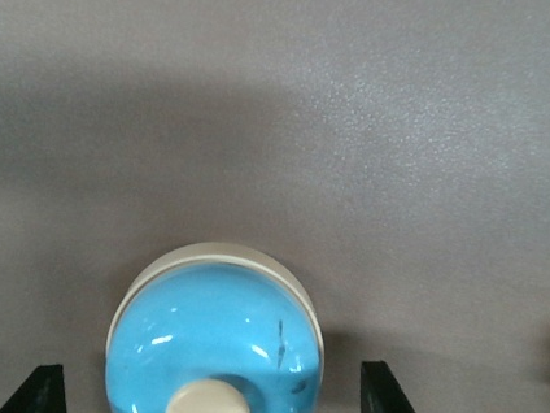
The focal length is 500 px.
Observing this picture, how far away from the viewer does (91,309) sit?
154mm

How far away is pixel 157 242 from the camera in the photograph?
152 mm

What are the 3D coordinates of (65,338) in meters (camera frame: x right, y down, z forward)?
(-0.066, 0.041, 0.155)

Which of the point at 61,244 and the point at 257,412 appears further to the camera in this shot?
the point at 61,244

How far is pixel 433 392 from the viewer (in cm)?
16.4

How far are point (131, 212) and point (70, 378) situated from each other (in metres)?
0.058

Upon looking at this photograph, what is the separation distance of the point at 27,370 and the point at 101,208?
0.059 m

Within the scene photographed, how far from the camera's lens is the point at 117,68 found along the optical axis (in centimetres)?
14.2

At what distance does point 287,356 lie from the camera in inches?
4.91

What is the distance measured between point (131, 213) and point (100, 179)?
0.014 meters

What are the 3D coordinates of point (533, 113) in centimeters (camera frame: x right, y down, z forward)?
(7.6, -2.7, 15.0)

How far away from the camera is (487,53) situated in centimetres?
14.7

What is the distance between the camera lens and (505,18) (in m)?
0.145

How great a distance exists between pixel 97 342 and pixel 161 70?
8.6 centimetres

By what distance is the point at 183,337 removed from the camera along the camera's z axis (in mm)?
122

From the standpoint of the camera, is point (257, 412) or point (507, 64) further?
point (507, 64)

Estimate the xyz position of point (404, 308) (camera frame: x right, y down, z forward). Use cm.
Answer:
(4.0, 3.1, 15.8)

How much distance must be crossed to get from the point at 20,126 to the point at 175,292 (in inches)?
2.75

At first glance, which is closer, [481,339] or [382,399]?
[382,399]

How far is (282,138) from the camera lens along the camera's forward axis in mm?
148
